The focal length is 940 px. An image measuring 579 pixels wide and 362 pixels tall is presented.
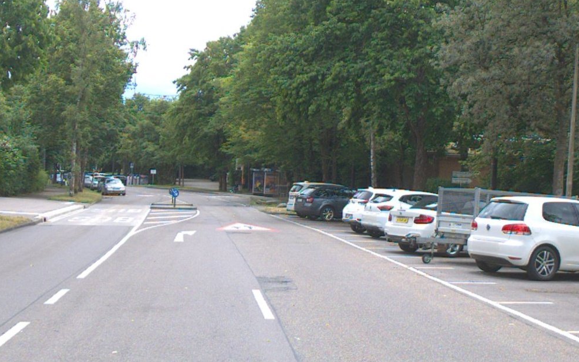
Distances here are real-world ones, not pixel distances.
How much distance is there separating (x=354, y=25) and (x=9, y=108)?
97.2 feet

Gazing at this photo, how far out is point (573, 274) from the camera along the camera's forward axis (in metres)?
18.7

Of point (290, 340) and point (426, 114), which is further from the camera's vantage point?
point (426, 114)

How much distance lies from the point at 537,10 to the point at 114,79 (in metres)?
39.5

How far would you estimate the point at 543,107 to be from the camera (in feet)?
88.5

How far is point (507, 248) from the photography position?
17.3 m

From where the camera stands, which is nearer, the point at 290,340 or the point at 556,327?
the point at 290,340

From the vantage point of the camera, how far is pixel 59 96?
5725 centimetres

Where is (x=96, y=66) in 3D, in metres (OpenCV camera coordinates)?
(-11.42, -6.46, 55.61)

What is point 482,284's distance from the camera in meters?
15.7

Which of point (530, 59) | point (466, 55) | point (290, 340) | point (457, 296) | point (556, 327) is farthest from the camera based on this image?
point (466, 55)

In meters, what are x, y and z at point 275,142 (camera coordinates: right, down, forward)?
(-1.04, -2.69, 69.12)

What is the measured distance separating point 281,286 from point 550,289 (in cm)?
447

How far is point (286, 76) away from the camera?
3900 cm

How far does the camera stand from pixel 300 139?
6959 cm

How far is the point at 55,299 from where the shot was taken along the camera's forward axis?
12.2m

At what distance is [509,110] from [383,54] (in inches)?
451

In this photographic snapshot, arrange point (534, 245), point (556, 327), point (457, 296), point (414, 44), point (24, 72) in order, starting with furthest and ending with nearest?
point (414, 44) > point (24, 72) > point (534, 245) > point (457, 296) > point (556, 327)

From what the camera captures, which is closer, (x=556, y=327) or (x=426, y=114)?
(x=556, y=327)

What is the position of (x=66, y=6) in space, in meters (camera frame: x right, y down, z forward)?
(-14.56, -10.88, 61.53)

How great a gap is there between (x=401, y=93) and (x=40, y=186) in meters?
32.7

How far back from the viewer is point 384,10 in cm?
3710

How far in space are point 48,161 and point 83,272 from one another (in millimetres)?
63407
